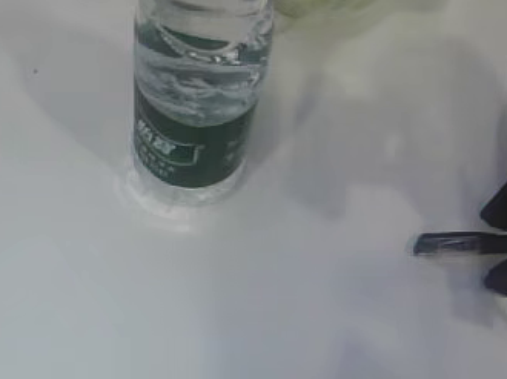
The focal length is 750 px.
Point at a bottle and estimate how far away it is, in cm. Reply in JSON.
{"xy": [205, 22], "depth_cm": 28.6}
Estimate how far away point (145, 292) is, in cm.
38.2
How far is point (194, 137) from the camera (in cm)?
33.7
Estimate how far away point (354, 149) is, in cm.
43.6
